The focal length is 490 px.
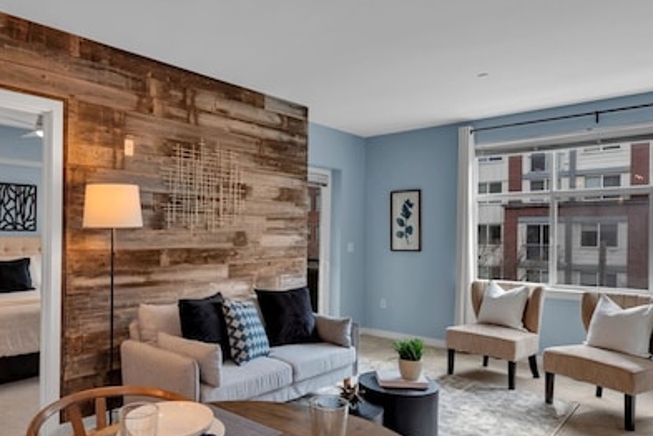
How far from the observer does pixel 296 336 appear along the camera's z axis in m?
3.83

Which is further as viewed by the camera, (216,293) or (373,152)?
(373,152)

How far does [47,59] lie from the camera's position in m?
2.83

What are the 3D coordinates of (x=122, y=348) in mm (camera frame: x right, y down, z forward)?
(-1326, 846, 2956)

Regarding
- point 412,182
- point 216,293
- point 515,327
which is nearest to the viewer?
point 216,293

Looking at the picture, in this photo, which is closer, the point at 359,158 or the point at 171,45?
the point at 171,45

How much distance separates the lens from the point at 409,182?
6.15 meters

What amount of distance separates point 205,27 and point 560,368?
3.48m

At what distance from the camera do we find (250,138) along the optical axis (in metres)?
4.35

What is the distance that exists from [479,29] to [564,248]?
2958 millimetres

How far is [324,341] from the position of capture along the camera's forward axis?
3.94 meters

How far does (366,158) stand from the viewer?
21.4ft

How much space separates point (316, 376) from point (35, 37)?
2918mm

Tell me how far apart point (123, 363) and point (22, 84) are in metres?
1.83

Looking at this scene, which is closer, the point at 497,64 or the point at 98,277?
the point at 98,277

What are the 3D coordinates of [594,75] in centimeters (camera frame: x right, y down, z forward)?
(206, -111, 429)

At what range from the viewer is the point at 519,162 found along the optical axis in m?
5.65

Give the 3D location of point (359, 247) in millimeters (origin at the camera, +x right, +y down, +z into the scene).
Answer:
(384, 383, 6395)

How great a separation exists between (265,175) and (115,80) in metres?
1.65

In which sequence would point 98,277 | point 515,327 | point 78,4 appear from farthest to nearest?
1. point 515,327
2. point 98,277
3. point 78,4

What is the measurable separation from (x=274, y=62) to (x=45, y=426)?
2.96 meters

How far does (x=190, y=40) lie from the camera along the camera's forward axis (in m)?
3.21

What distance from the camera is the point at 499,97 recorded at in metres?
4.85
